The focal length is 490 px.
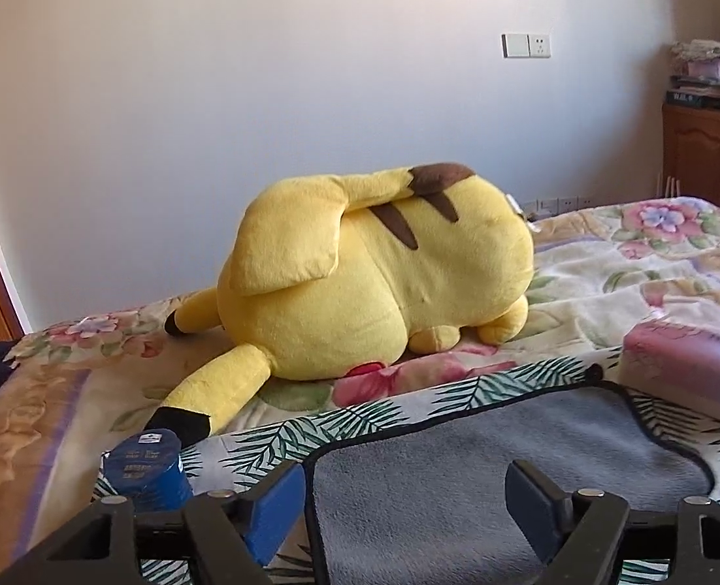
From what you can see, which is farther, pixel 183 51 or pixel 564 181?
pixel 564 181

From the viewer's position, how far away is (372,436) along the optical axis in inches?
16.05

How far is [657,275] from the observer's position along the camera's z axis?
65.4 centimetres

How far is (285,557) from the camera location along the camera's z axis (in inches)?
11.92

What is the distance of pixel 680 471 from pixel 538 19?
1.54 meters

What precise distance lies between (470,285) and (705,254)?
49.4cm

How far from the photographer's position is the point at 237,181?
145.9 cm

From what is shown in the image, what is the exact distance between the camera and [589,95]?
1.46m

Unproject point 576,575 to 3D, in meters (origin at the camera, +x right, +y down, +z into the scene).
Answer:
(0.033, 0.043, 0.060)

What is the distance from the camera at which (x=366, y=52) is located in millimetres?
1354

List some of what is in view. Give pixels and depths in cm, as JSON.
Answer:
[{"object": "towel", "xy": [489, 480], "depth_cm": 33.1}, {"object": "small blue cup", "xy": [146, 470], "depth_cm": 31.8}, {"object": "big yellow plush toy", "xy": [378, 284], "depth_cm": 52.8}, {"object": "pink tissue pack", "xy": [698, 372], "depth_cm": 34.9}]

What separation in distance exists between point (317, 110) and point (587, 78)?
3.005ft

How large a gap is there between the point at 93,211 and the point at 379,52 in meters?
1.02

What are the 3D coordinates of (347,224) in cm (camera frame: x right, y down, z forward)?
(-1.4, -7.6, 54.0)

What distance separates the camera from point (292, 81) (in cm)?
136.2

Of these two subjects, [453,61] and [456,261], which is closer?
[456,261]

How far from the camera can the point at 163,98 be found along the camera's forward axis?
131.9 centimetres

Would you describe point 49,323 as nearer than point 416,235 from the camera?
No
